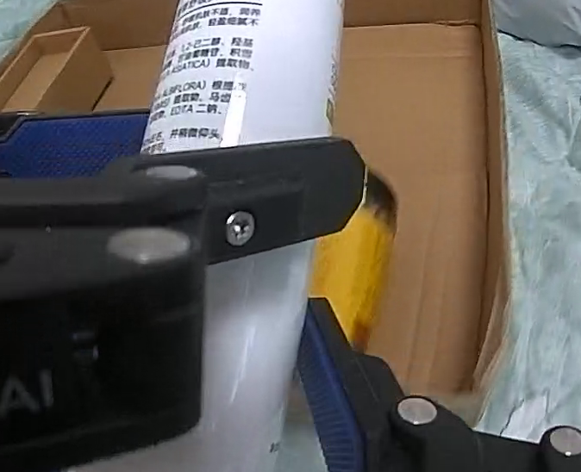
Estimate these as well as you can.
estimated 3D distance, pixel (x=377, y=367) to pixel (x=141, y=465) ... 4.9cm
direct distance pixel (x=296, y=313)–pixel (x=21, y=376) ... 7.7cm
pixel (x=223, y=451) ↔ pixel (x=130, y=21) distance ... 51.6cm
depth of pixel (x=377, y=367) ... 10.2cm
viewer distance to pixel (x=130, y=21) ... 50.9cm
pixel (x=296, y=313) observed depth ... 11.3cm
